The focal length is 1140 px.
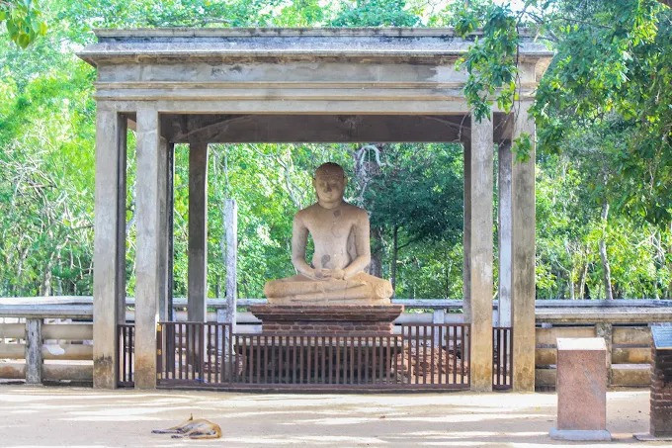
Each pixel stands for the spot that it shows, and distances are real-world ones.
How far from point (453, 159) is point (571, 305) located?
511 cm

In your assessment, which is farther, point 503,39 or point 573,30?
point 573,30

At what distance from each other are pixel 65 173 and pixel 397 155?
24.4 feet

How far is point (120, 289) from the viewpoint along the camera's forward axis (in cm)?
1398

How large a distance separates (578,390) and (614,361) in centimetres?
402

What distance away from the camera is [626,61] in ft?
39.3

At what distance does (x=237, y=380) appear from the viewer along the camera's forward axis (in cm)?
1362

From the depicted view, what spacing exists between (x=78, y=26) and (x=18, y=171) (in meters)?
3.55

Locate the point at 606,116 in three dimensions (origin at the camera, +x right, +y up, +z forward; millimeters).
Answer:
(4930, 1965, 20750)

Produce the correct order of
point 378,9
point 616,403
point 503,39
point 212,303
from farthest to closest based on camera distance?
point 378,9
point 212,303
point 616,403
point 503,39

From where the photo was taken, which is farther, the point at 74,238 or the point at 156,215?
the point at 74,238

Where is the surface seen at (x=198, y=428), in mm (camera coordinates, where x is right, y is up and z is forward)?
(-1221, -1812, 10078)

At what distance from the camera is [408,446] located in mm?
9727

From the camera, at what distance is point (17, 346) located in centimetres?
1423

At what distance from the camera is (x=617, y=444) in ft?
32.1

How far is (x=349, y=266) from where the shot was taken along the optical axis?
50.4 ft

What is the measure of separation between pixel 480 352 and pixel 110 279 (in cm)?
453

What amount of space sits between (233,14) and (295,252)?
1021 cm

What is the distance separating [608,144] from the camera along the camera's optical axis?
17.0 meters

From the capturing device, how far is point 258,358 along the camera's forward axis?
13570 mm

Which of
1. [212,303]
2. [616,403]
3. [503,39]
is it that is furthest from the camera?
[212,303]

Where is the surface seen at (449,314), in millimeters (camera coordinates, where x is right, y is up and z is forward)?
(1944, -1562, 19547)

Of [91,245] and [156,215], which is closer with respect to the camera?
[156,215]
